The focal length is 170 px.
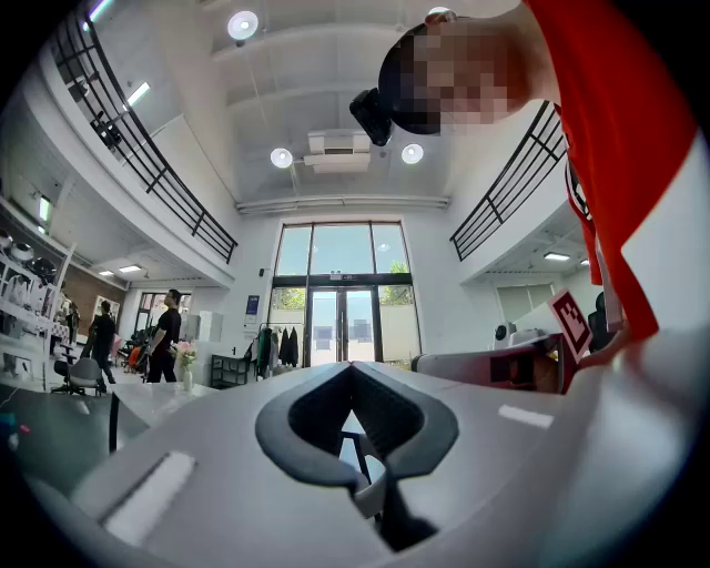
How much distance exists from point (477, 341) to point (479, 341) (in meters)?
0.067

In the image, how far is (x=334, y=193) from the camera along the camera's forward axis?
4551 mm

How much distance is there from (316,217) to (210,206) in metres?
2.823

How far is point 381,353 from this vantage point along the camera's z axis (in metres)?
3.462

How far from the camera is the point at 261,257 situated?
4081 mm

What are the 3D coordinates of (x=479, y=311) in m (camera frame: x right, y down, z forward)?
(3.233, 0.768, 3.556)

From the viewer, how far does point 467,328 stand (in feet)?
11.218

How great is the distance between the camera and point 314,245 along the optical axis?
452.8cm

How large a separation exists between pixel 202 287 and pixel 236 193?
112.18 inches

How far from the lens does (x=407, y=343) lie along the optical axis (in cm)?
354.9

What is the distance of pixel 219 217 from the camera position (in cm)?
353.1

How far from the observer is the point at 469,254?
3.514 m

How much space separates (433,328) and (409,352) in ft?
2.419

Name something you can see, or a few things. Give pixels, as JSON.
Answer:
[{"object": "table", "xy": [145, 402]}]

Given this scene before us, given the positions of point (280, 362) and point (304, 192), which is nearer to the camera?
point (280, 362)

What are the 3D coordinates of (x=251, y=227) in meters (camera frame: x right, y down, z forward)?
(-2.937, -1.564, 4.462)
